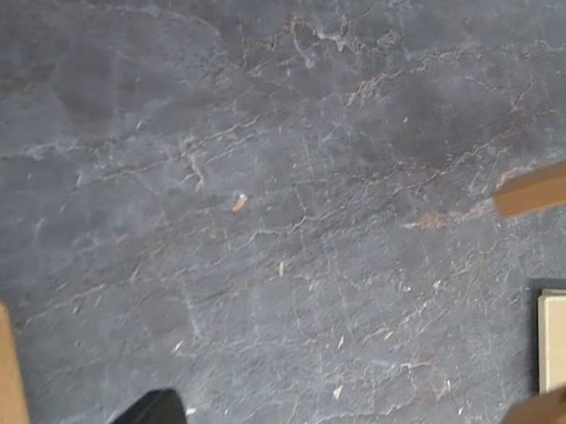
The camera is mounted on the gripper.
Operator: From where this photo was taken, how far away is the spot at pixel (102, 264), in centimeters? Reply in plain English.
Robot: The spot at pixel (102, 264) has a depth from the camera of 22.9 centimeters.
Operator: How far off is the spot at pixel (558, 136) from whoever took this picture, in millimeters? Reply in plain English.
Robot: The distance between the lens and the spot at pixel (558, 136) is 365 millimeters.
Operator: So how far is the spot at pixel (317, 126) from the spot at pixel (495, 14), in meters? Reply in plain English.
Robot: Straight-line distance, the spot at pixel (317, 126) to the spot at pixel (495, 14): 0.186 meters.
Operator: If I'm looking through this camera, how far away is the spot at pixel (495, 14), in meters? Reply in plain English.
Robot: In this image, the depth of the spot at pixel (495, 14) is roughly 0.336 meters.
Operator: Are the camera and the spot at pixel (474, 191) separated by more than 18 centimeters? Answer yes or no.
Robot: yes
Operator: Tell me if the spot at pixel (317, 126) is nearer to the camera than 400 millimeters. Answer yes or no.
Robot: yes
